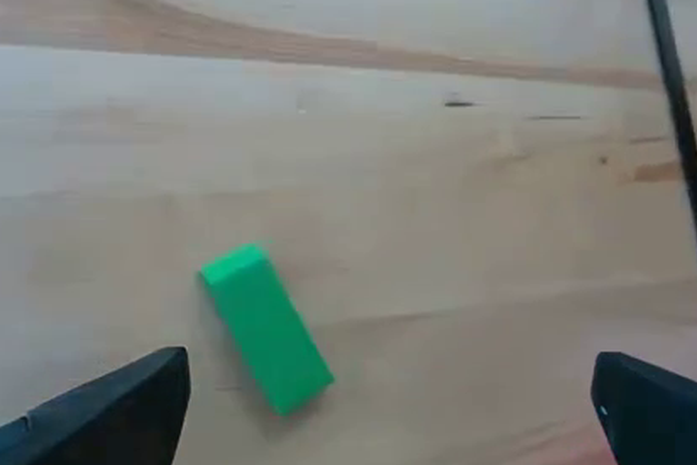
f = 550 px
the tiny green eraser at (285,361) longest visible dimension: 49 millimeters
breadth of the tiny green eraser at (285,361): 20 millimeters
camera depth of the tiny green eraser at (285,361): 162 millimeters
